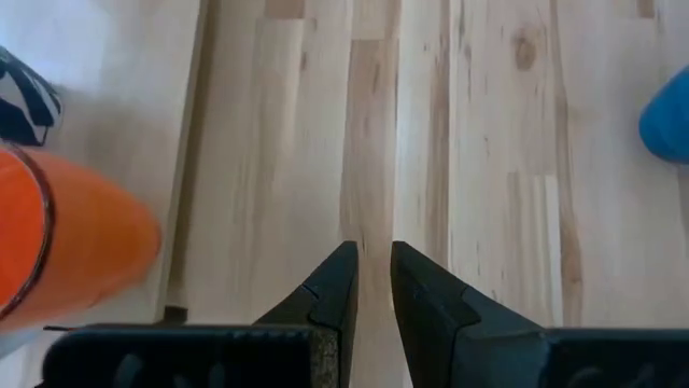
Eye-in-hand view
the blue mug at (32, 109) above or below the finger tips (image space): Above.
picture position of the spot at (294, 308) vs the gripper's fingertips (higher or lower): Lower.
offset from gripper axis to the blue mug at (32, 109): Left 22.8cm / up 3.1cm.
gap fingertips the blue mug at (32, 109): 27.4cm.
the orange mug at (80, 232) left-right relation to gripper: Left.
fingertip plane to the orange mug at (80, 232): 4.6cm.
